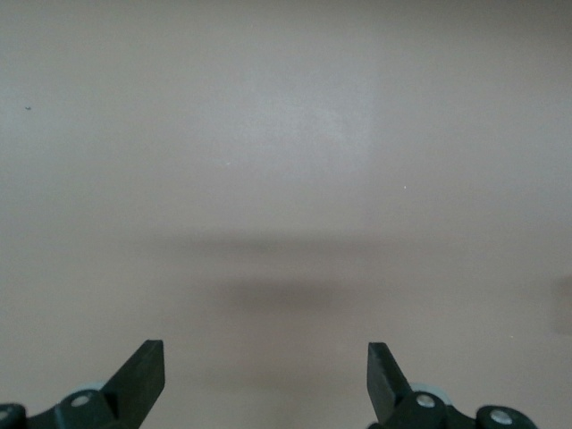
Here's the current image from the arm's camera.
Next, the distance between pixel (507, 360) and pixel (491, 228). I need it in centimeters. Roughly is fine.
23 cm or so.
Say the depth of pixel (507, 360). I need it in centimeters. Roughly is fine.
Roughly 57 cm.
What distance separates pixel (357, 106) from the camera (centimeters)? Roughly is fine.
It's 52 cm away.
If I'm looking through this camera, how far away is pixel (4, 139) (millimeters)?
Somewhere near 527 mm.
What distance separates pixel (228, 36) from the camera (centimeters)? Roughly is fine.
The depth is 51 cm.
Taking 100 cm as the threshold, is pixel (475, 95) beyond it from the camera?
no
